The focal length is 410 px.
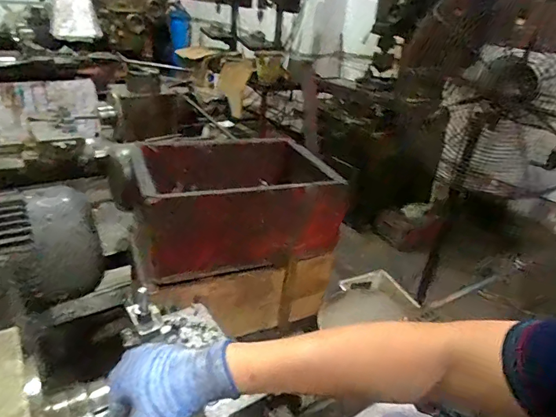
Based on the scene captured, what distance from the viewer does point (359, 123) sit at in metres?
2.456

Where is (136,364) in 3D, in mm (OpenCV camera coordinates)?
(-128, 141, 369)

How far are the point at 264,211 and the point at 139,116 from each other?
2.545 ft

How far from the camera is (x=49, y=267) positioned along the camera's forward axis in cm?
62.4

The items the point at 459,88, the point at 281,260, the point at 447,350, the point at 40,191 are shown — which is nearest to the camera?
the point at 447,350

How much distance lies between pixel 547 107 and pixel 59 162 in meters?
1.503

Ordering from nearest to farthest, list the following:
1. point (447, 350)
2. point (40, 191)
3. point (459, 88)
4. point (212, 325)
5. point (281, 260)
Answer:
point (447, 350) < point (212, 325) < point (40, 191) < point (281, 260) < point (459, 88)

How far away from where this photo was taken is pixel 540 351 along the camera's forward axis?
30.1 cm

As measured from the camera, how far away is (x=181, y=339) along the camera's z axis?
531 mm

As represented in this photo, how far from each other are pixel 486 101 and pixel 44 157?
135.7 centimetres

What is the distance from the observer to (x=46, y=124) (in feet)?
4.116

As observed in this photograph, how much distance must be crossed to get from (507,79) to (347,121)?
139.9cm

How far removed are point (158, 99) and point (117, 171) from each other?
39.2 centimetres

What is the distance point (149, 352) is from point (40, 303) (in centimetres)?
33.9

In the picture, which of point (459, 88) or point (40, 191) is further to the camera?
point (459, 88)

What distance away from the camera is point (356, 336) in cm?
37.3

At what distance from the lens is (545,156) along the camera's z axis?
6.475ft

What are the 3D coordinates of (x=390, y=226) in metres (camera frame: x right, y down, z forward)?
(0.787, 0.123, 2.846)

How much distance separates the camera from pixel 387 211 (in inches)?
113.05

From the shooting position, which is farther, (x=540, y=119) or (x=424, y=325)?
(x=540, y=119)

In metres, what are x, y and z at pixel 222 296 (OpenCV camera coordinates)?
(-0.099, 0.158, 0.732)

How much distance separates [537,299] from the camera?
1.982 meters

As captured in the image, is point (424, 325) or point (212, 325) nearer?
point (424, 325)
